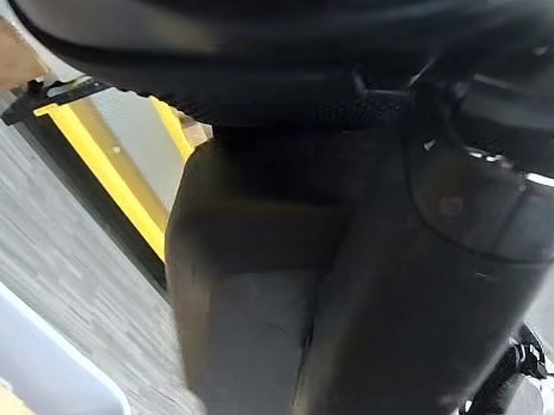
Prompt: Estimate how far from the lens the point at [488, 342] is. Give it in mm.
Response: 71 mm

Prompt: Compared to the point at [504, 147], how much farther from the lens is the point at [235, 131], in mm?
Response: 28 mm

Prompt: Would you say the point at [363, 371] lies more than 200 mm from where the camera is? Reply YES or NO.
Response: NO

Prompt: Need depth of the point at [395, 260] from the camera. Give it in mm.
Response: 69 mm

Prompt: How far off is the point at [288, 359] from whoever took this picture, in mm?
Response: 100 mm

